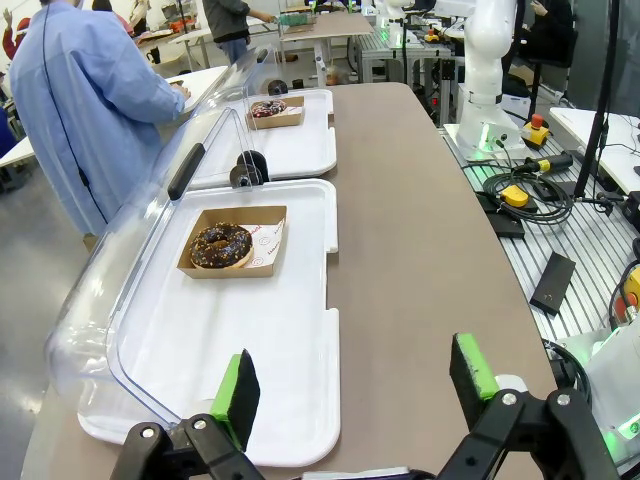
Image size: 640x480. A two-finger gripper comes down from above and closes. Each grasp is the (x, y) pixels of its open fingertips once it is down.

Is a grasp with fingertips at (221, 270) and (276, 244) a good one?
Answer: No

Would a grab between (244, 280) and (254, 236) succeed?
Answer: Yes

